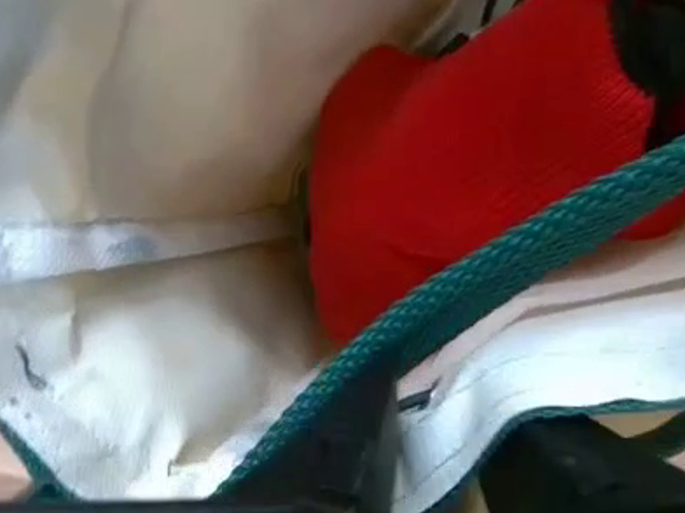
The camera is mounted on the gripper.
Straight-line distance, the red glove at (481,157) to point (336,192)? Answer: Approximately 4.9 centimetres.
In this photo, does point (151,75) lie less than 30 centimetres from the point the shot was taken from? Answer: Yes.
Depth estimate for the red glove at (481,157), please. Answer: Approximately 13.7 centimetres.
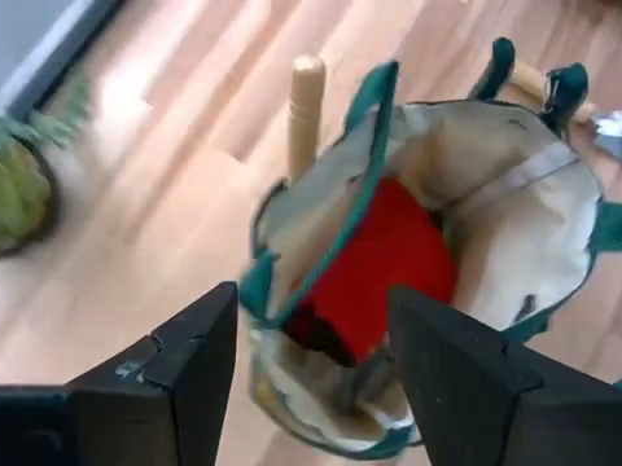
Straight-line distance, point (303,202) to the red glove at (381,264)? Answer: Approximately 8.0 centimetres.
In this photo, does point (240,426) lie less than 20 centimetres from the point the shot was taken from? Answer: No.
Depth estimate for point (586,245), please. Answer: Approximately 20.5 centimetres.
